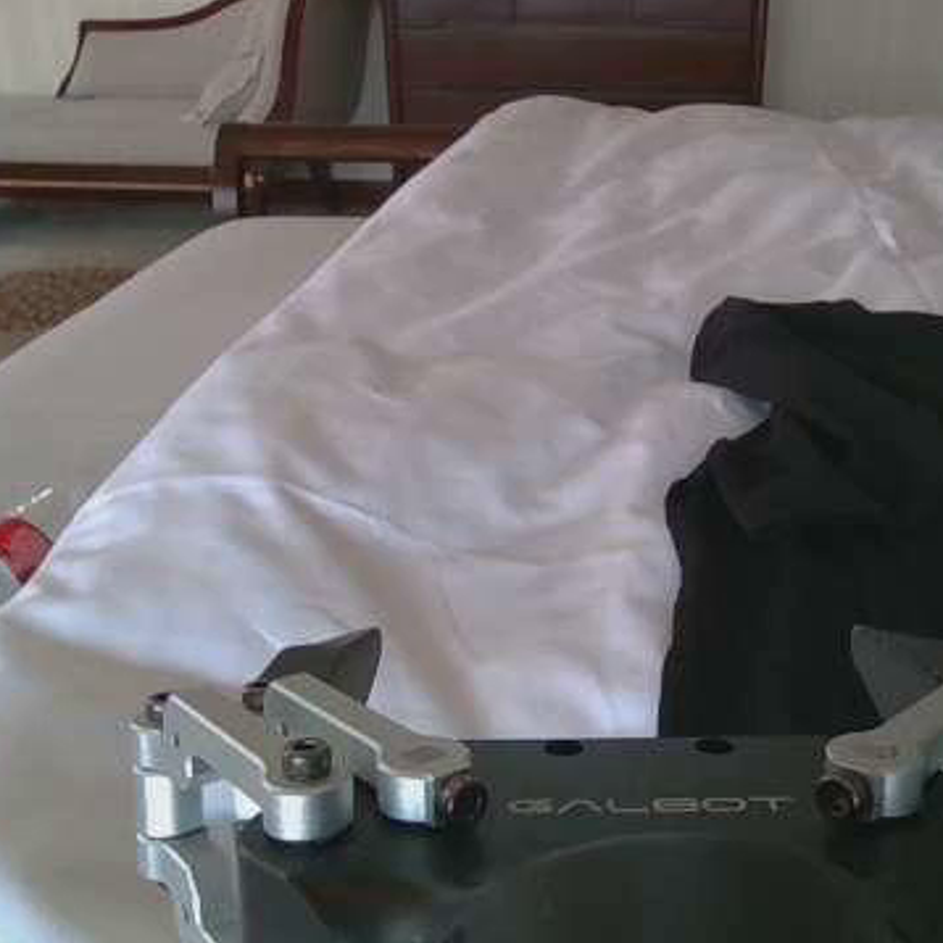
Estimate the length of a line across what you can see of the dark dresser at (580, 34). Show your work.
Physical span ≈ 112.7 cm
Opposite edges: (385, 34), (762, 34)
Span in pixels = 762 - 385 = 377 px
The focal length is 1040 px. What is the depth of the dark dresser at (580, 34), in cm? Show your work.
Depth = focal length * physical span / span in pixels = 1040 * 112.7 / 377 = 310.9 cm
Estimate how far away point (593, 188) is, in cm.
115.3
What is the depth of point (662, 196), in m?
1.11
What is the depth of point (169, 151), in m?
3.02
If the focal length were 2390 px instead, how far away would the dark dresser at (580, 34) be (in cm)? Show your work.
Depth = focal length * physical span / span in pixels = 2390 * 112.7 / 377 = 714.5 cm
